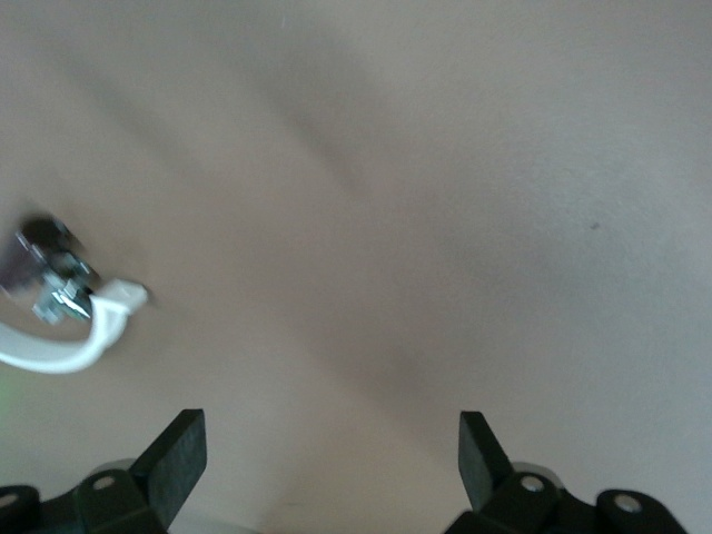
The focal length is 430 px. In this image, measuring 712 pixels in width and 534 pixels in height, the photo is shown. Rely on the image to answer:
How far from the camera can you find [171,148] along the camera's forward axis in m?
0.257

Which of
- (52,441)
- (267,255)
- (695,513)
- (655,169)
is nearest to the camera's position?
(655,169)

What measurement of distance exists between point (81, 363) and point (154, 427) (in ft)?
0.331

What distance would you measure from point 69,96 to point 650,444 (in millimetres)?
462

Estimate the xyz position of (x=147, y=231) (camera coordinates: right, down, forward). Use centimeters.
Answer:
(-14.3, -2.7, 28.9)

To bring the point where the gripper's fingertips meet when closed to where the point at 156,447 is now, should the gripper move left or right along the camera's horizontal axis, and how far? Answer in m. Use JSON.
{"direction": "left", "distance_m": 0.047}

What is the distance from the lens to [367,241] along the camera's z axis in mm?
270

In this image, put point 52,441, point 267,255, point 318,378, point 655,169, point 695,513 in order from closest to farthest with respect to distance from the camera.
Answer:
point 655,169 → point 267,255 → point 318,378 → point 695,513 → point 52,441

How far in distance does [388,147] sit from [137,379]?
0.292m

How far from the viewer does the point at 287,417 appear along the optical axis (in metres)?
0.365

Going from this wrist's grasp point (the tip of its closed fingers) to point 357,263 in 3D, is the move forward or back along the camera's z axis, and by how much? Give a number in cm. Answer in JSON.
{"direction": "forward", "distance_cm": 11.5}

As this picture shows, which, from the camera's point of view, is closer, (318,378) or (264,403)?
(318,378)

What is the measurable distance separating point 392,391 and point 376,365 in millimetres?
28

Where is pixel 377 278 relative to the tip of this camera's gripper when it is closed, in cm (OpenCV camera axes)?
(2.2, -5.8, 11.9)

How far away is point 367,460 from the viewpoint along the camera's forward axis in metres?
0.380

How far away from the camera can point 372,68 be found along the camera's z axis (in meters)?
0.220

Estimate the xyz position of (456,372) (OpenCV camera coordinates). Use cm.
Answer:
(7.1, 7.3, 31.5)

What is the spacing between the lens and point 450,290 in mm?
281

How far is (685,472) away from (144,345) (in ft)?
1.445

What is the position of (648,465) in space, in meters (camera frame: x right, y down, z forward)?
(0.228, 0.153, 0.338)

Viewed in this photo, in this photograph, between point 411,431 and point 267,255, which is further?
point 411,431

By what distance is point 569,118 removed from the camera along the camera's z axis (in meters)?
0.219

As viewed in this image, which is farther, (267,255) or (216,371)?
(216,371)

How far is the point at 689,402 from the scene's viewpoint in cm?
30.0

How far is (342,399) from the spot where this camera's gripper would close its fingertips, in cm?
18.6

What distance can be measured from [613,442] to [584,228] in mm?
189

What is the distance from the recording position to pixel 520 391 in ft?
1.037
